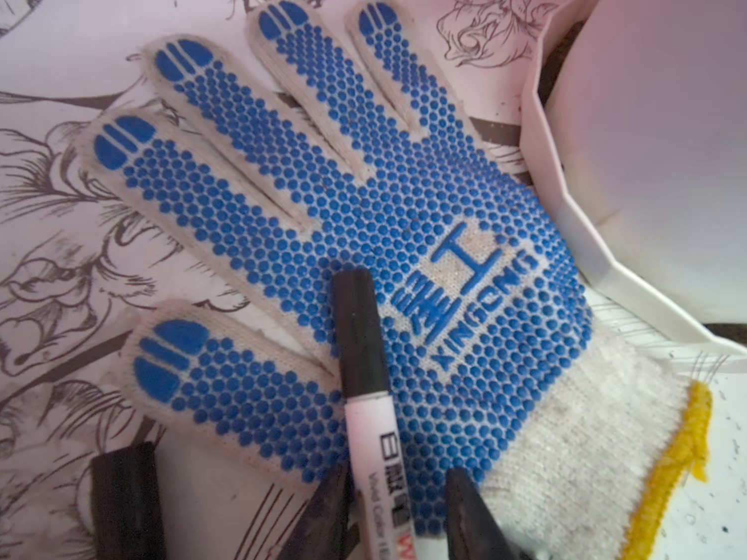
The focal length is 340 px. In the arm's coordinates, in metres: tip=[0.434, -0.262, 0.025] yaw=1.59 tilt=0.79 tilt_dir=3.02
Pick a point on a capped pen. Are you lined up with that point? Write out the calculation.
Capped pen: at (374, 447)
Going straight down, the gripper lands at: (393, 488)
Gap right in the picture ≈ -0.006 m
Gap up in the picture ≈ 0.011 m
Picture right, in the arm's axes = (cos(yaw), sin(yaw)) = (cos(1.59), sin(1.59)) = (-0.019, 1.000)
Picture up, in the arm's axes = (-sin(yaw), cos(yaw)) = (-1.000, -0.019)
Move = gap right × picture right + gap up × picture up = -0.006 × (-0.019, 1.000) + 0.011 × (-1.000, -0.019) = (-0.011, -0.006) m
Goal = tip + move = (0.434, -0.262) + (-0.011, -0.006) = (0.423, -0.268) m
Distance to move = √((-0.011)² + (-0.006)²) = 0.013 m
Lined up (within 0.02 m)? 0.013 < 0.02, so yes
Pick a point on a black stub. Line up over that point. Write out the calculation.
Black stub: at (126, 519)
Going straight down, the gripper lands at: (393, 488)
Gap right in the picture ≈ -0.066 m
Gap up in the picture ≈ -0.004 m
Picture right, in the arm's axes = (cos(yaw), sin(yaw)) = (cos(1.59), sin(1.59)) = (-0.019, 1.000)
Picture up, in the arm's axes = (-sin(yaw), cos(yaw)) = (-1.000, -0.019)
Move = gap right × picture right + gap up × picture up = -0.066 × (-0.019, 1.000) + (-0.004) × (-1.000, -0.019) = (0.005, -0.066) m
Goal = tip + move = (0.434, -0.262) + (0.005, -0.066) = (0.439, -0.328) m
Distance to move = √(0.005² + (-0.066)²) = 0.066 m
Lined up to begin with (within 0.02 m)? 0.066 ≥ 0.02, so no
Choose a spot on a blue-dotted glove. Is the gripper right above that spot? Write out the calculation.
Blue-dotted glove: at (299, 208)
Going straight down, the gripper lands at: (393, 488)
Gap right in the picture ≈ -0.031 m
Gap up in the picture ≈ 0.080 m
Picture right, in the arm's axes = (cos(yaw), sin(yaw)) = (cos(1.59), sin(1.59)) = (-0.019, 1.000)
Picture up, in the arm's axes = (-sin(yaw), cos(yaw)) = (-1.000, -0.019)
Move = gap right × picture right + gap up × picture up = -0.031 × (-0.019, 1.000) + 0.080 × (-1.000, -0.019) = (-0.079, -0.033) m
Goal = tip + move = (0.434, -0.262) + (-0.079, -0.033) = (0.355, -0.295) m
Distance to move = √((-0.079)² + (-0.033)²) = 0.086 m
Lined up (within 0.02 m)? 0.086 ≥ 0.02, so no
